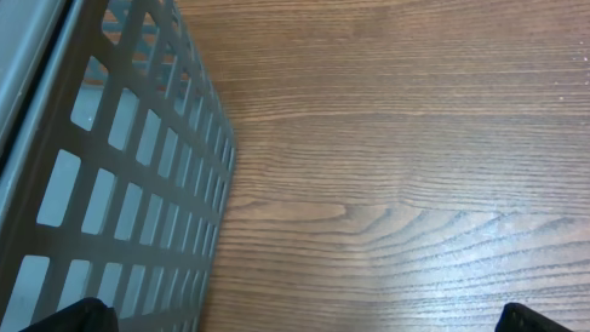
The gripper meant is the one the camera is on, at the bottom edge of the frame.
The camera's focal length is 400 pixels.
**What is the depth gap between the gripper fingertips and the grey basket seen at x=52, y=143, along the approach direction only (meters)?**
0.036 m

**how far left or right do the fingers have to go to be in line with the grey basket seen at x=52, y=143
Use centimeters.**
left by 7.0 cm

